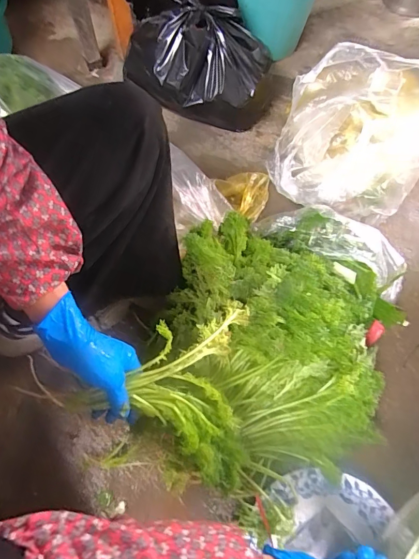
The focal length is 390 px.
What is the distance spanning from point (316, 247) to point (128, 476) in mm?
487

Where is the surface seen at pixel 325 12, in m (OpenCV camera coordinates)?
(0.350, -0.813, 1.095)

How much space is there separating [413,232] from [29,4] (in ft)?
4.187

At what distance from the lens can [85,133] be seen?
417 mm

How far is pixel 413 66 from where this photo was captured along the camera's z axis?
0.679 metres

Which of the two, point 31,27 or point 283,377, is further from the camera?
point 31,27

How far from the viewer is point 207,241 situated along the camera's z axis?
24.56 inches

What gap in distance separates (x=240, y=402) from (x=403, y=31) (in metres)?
1.125

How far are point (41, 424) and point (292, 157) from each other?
0.674m

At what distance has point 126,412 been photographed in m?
0.464

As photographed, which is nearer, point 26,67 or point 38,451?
point 38,451

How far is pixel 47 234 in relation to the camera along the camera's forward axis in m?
0.403

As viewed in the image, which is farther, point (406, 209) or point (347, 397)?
point (406, 209)

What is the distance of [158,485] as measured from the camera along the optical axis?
0.643 metres

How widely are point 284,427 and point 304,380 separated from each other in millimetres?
73

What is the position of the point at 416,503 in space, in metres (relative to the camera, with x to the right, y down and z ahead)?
(0.265, 0.285, 0.571)

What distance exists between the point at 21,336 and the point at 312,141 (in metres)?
0.659

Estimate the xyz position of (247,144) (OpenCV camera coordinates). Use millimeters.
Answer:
(91, -333, 912)

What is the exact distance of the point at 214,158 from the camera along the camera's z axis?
897 millimetres

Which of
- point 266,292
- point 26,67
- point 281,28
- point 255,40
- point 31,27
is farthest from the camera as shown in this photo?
point 31,27

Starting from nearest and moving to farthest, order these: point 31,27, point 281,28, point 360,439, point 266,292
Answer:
1. point 266,292
2. point 360,439
3. point 281,28
4. point 31,27

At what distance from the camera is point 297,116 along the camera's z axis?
0.738 m

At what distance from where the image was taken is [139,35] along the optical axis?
850 millimetres
